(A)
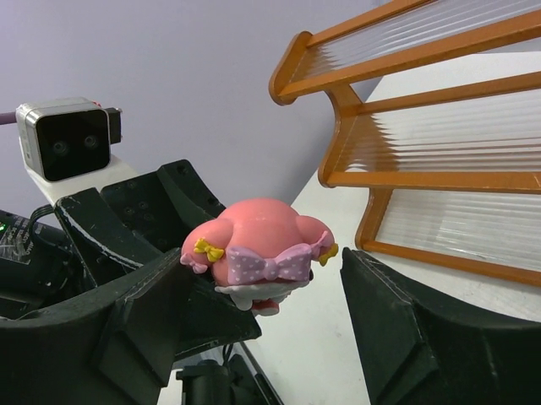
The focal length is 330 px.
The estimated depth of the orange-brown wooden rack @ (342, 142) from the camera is 0.489 metres.
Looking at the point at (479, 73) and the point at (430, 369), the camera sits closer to the point at (430, 369).
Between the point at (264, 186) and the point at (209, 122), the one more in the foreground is the point at (209, 122).
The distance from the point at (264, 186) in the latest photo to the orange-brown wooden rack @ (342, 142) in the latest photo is 0.297 metres.
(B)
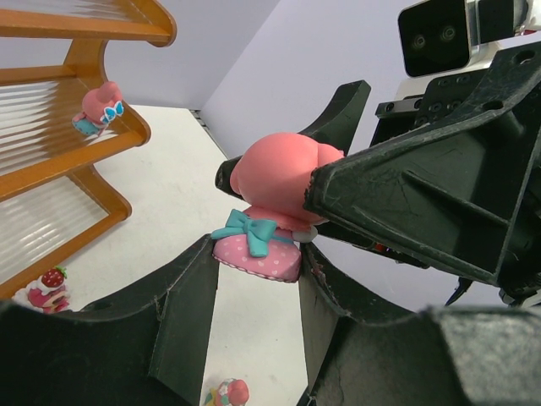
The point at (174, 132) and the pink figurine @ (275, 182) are 0.757 metres apart.
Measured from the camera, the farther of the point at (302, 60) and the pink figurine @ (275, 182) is the point at (302, 60).
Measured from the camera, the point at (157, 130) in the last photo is 0.774 metres away.
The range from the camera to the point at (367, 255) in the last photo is 0.825 metres.
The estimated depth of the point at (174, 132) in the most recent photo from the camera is 0.821 metres.
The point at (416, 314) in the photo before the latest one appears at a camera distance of 0.077 metres.
